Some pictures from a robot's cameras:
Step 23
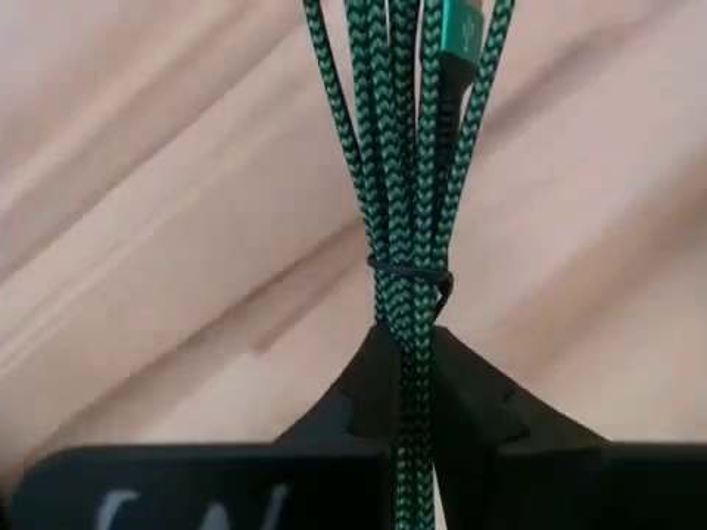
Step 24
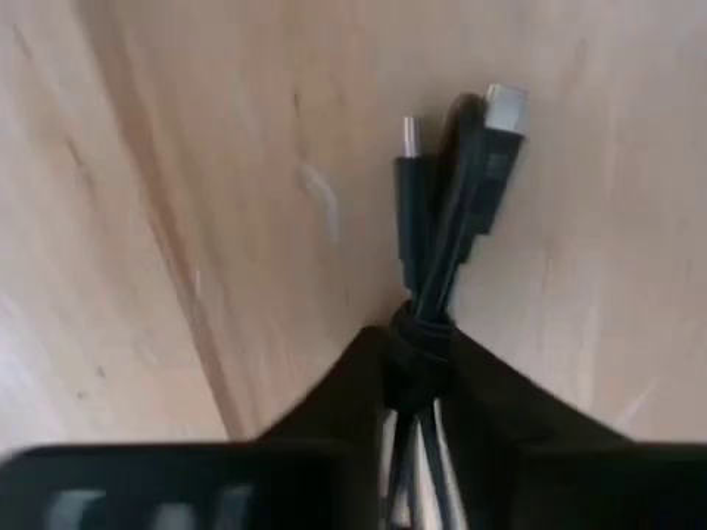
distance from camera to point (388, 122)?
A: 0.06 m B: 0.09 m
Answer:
B: 0.09 m
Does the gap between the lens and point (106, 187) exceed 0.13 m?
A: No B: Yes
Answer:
A: No
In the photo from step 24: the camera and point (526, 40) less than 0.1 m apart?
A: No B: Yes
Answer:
B: Yes
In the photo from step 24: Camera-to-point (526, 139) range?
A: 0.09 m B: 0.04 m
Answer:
A: 0.09 m
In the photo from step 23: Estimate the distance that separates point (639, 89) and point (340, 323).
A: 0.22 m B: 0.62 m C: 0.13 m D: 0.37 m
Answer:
C: 0.13 m
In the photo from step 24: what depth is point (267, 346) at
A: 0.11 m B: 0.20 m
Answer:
A: 0.11 m
